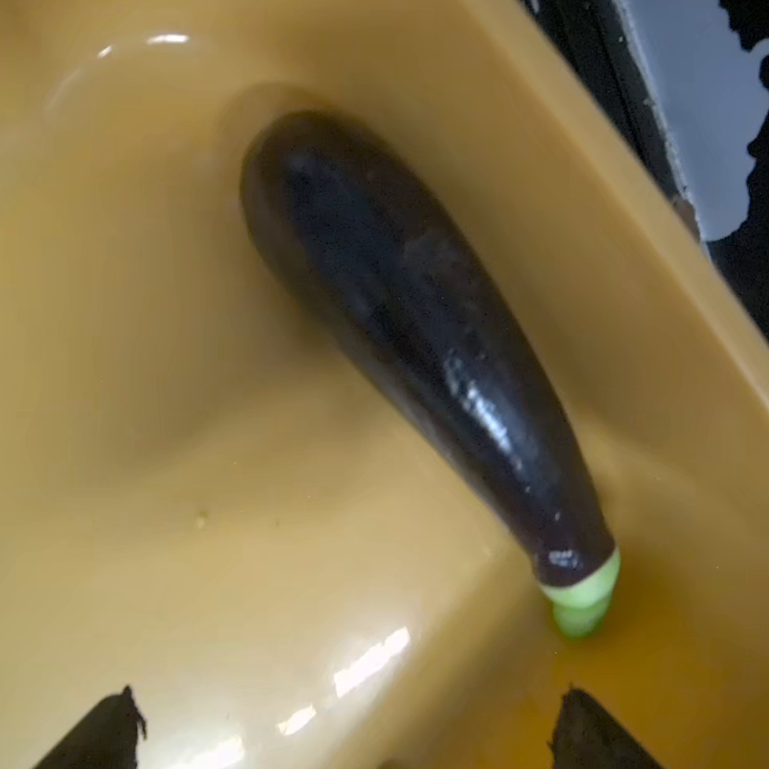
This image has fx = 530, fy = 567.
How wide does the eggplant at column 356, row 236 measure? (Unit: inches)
roughly 1.4 in
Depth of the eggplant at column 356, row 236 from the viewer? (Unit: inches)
roughly 4.8 in
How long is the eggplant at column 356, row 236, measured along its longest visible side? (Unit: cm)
roughly 14.0 cm
